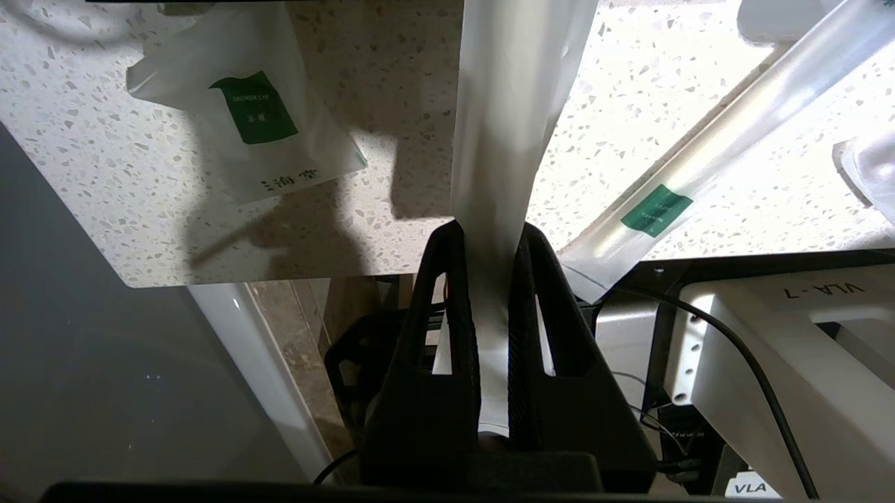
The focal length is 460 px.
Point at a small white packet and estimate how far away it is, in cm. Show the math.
Pixel: (222, 72)
Edges: (194, 25), (282, 193)
Span in the image = sqrt((282 - 194)^2 + (193 - 25)^2) = 190 px
Physical span ≈ 7.3 cm
Distance = focal length * physical span / span in the image = 460 * 7.3 / 190 = 17.7 cm
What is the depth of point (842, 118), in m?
0.22
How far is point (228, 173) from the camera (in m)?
0.20
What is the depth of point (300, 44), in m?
0.18
